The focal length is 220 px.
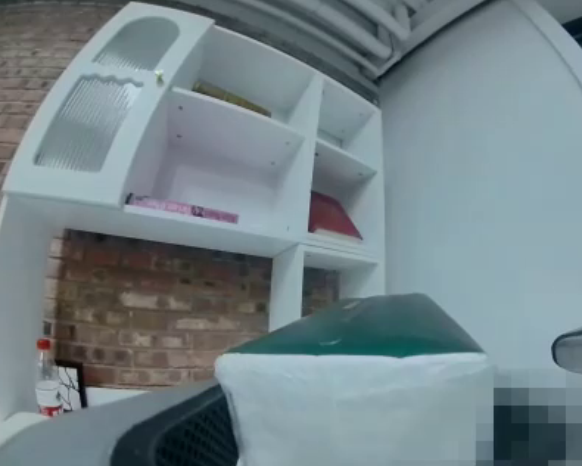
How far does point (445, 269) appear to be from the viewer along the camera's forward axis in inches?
29.72

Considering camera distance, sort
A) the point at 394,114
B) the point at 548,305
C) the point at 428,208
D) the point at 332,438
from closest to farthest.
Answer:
the point at 332,438 < the point at 548,305 < the point at 428,208 < the point at 394,114

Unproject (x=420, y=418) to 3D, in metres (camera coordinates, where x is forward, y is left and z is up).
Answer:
(0.044, -0.035, -0.055)

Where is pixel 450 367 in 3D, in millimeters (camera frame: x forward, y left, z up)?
(44, -43, -38)

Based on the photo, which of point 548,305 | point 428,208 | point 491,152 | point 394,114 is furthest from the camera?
point 394,114

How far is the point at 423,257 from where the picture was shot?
867mm

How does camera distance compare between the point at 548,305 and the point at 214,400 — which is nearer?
the point at 214,400

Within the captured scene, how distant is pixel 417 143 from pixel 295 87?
691 millimetres

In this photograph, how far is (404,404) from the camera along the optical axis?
0.153 feet

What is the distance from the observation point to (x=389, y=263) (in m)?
1.044

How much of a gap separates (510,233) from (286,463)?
912mm

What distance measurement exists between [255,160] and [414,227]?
0.756m

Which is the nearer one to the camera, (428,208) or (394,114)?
(428,208)

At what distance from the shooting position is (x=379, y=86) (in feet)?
4.878

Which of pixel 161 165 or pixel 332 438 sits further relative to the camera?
pixel 161 165

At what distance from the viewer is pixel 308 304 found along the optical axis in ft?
2.817

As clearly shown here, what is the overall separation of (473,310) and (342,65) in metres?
1.673

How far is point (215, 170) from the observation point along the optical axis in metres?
0.781

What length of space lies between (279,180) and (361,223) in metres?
0.331

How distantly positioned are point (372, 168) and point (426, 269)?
0.502 metres

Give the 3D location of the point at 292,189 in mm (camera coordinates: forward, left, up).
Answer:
(656, -2, 125)

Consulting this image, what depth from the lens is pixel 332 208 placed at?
808 millimetres

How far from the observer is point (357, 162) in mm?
730
